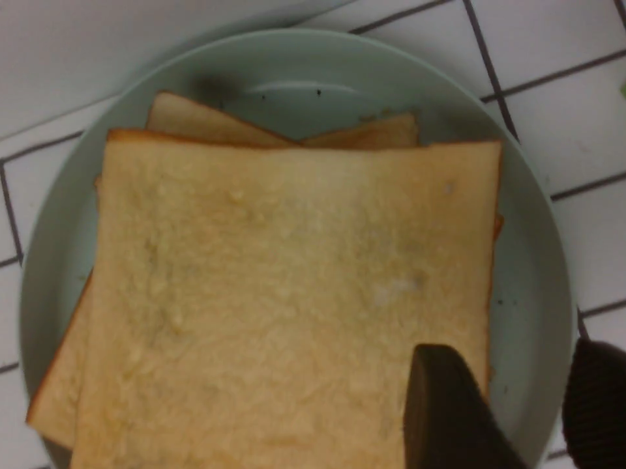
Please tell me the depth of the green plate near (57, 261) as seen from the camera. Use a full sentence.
The green plate near (57, 261) has a depth from the camera of 8.8 inches.
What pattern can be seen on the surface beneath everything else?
It has a grid of white tiles separated by dark lines.
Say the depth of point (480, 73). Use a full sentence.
The image puts point (480, 73) at a depth of 9.0 inches.
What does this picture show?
Square slices that look like toasted bread are stacked on a round, pale green-grey dish on a tiled surface, with dark gripper fingers at the lower right.
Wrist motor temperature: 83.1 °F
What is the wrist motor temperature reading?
The wrist motor temperature is 83.1 °F.
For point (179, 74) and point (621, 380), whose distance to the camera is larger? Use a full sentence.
Between point (179, 74) and point (621, 380), the one lying at greater depth is point (179, 74).
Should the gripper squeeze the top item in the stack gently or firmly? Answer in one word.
Gently
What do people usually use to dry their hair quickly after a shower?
A hair dryer
